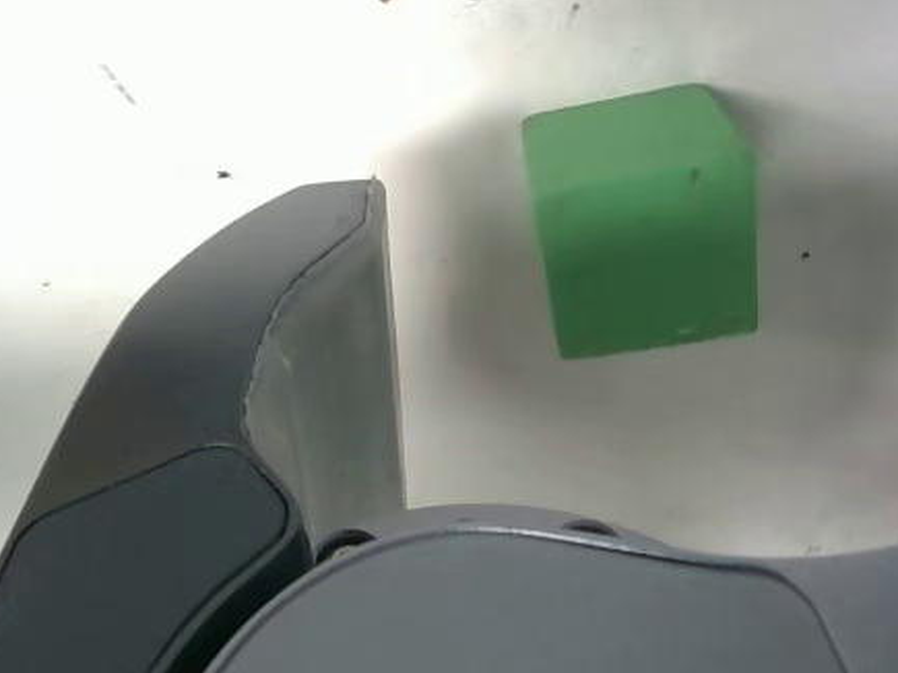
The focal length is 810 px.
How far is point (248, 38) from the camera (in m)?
0.181
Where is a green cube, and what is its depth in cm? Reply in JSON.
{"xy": [645, 219], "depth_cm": 15.1}
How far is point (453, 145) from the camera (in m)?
0.190
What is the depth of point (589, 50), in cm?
17.5
